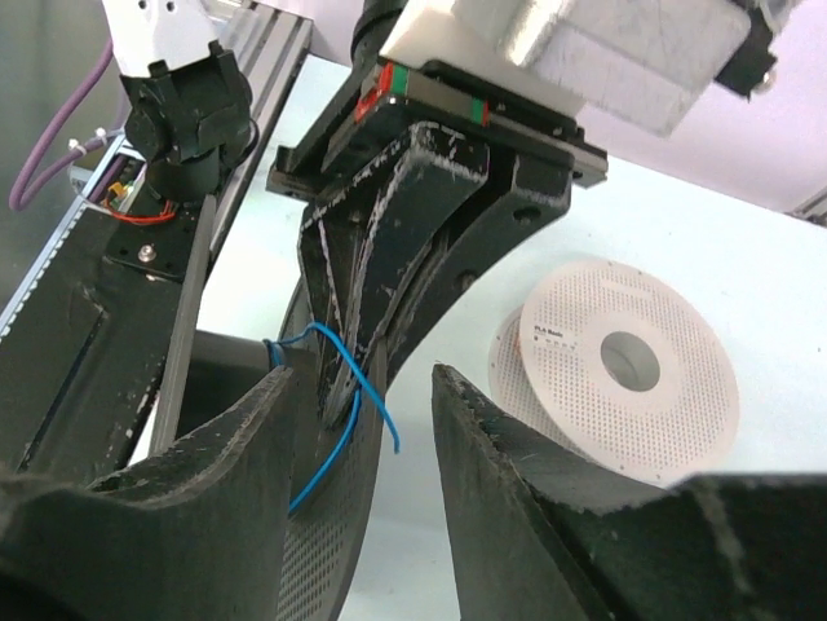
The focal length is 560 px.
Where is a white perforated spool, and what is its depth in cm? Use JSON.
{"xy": [657, 430], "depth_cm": 43.3}
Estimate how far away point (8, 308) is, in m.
0.436
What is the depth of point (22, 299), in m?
0.442
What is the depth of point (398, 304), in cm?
18.7
